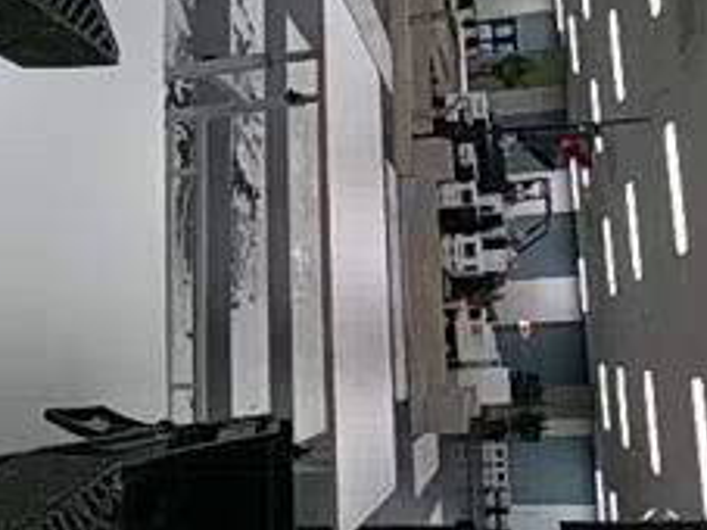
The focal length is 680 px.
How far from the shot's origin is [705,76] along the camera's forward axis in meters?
5.311

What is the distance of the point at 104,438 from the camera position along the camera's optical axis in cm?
37.1

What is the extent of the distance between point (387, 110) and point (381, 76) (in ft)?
1.072

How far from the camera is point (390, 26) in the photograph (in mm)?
6863

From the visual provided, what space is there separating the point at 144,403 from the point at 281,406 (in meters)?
2.557

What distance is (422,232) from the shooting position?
24.051ft

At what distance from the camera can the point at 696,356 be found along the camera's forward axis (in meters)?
6.052

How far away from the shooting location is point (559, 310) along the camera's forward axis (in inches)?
426.24

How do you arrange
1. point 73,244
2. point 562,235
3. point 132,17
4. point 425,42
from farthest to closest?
point 562,235 > point 425,42 > point 132,17 > point 73,244

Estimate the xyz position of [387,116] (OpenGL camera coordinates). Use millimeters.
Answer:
(327, 1402, -6386)

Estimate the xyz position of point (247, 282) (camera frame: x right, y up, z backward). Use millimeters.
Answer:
(-440, -71, -2841)

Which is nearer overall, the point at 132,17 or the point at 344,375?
the point at 132,17

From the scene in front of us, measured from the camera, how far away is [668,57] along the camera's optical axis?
20.916 ft

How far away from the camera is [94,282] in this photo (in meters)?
0.577

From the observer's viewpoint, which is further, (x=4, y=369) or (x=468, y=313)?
(x=468, y=313)

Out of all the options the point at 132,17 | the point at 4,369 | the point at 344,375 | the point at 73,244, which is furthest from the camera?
the point at 344,375

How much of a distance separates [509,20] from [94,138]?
10.686m

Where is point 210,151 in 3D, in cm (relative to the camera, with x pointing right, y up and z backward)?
(-54.2, 43.2, -257.4)

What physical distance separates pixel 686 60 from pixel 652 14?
49.20 inches

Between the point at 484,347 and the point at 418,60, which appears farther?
the point at 484,347

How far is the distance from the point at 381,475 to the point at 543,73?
9.773 metres

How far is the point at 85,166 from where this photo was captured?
57.9 centimetres

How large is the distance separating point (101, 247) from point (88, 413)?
181mm
